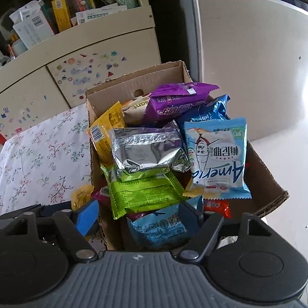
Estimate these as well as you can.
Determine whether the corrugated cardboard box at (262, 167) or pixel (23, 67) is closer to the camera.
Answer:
the corrugated cardboard box at (262, 167)
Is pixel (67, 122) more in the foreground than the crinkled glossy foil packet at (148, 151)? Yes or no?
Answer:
no
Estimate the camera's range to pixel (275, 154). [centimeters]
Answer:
58.1 centimeters
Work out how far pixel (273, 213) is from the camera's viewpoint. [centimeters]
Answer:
46.3 centimeters
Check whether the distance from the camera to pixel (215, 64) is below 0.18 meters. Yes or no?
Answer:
no
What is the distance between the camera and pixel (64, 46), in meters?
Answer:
0.306 meters
